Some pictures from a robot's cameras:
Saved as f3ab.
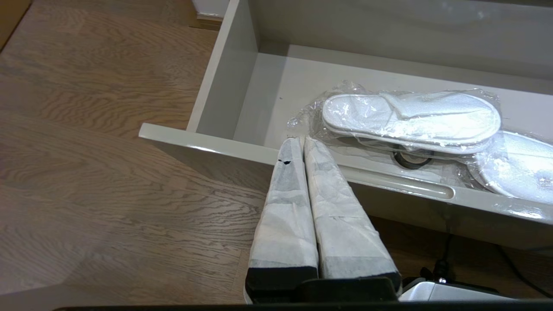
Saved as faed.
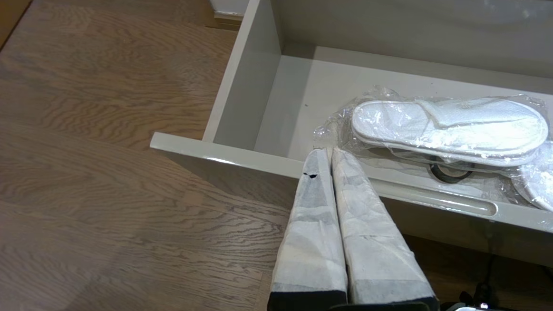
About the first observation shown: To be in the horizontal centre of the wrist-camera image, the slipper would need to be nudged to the left.
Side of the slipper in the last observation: right.
